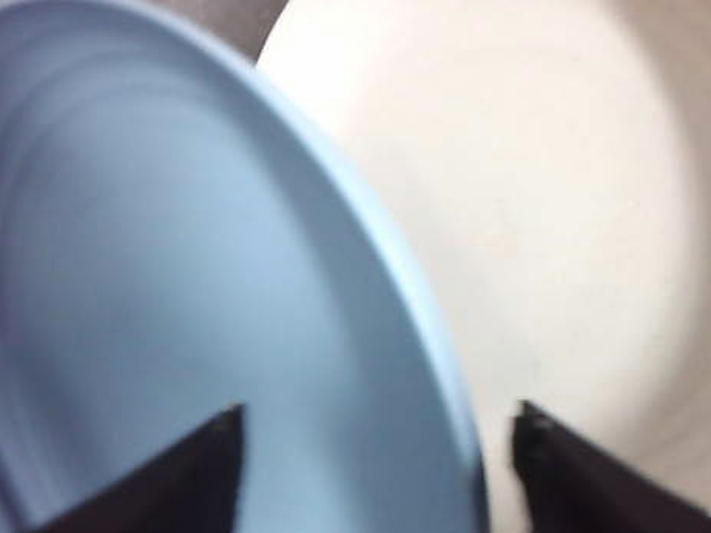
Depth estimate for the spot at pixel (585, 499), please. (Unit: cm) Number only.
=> 10
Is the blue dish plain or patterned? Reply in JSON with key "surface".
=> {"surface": "plain"}
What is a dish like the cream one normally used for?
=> It is normally used for holding or serving food.
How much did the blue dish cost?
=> I can't tell its price from the photo.
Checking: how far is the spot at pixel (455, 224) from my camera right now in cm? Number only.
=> 23
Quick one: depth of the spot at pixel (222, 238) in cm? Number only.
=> 17
